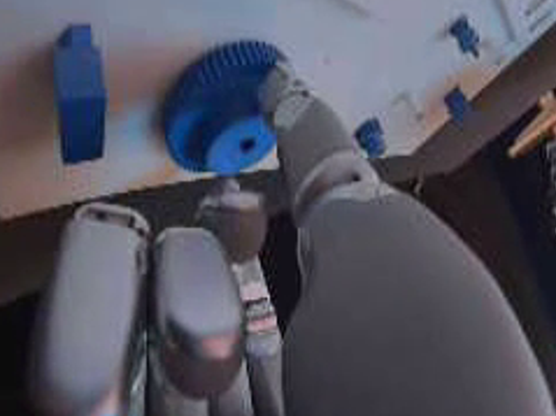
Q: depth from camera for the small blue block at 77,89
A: That's 2.4 inches.
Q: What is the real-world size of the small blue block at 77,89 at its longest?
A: 1.3 inches, roughly.
